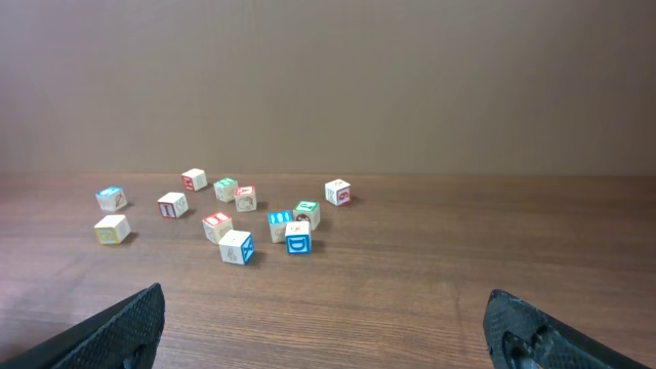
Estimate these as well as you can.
* **left/right shift for the blue-faced cube at (236,244):** 11 cm left
* **remaining stroke from fingertips to the blue-faced cube at (236,244):** 26 cm
